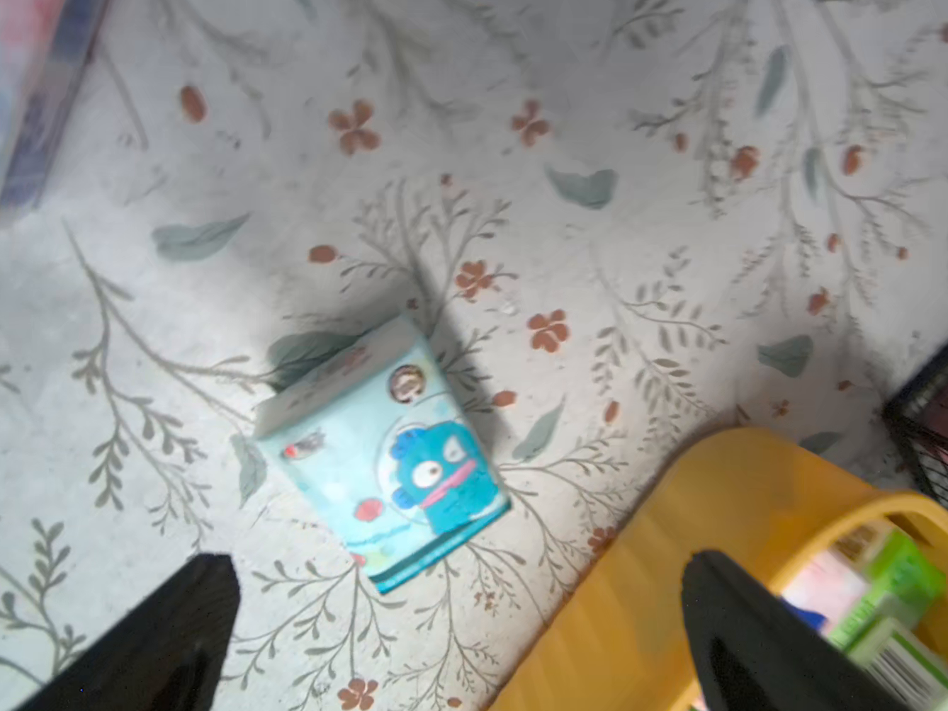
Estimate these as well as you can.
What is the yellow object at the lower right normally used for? Holding or storing small items
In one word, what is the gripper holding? Nothing
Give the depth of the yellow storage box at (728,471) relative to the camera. 186 millimeters
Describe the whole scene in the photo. A small light blue box with a blue cartoon character on it sits on a white cloth printed with leaves and reddish flowers. At the lower right is a yellow container with colourful items inside, and parts of other objects show at the upper left and right edges. Two dark, blurry gripper fingertips are visible at the bottom.
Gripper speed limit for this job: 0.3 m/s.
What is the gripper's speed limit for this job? 0.3 m/s
